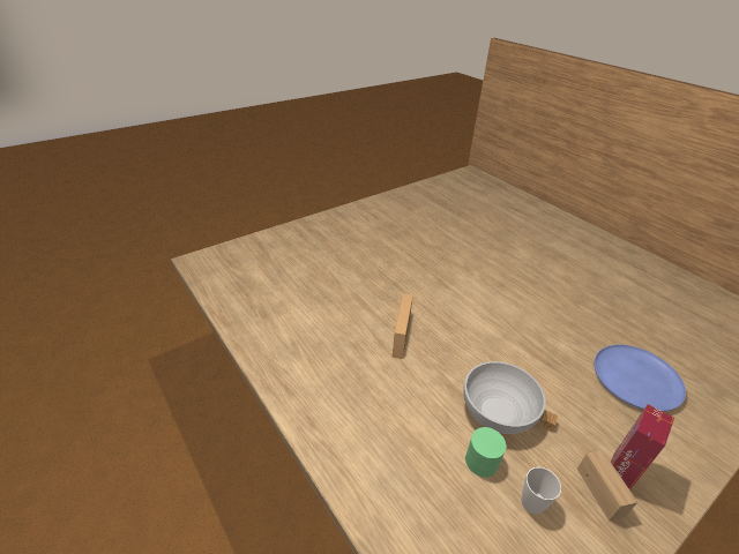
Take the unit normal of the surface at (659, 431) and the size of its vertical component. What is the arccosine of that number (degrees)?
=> approx. 0°
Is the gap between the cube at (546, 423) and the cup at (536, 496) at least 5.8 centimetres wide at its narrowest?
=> yes
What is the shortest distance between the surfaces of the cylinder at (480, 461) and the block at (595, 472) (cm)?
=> approx. 13.4 centimetres
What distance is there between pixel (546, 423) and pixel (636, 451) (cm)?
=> approx. 15.7 centimetres
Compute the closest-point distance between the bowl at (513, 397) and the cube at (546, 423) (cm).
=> approx. 1.3 centimetres
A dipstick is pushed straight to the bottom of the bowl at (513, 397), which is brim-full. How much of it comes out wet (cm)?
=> approx. 5.9 centimetres
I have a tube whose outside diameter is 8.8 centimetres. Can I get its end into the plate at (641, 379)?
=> yes
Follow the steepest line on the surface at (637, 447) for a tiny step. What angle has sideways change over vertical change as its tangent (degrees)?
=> approx. 0°
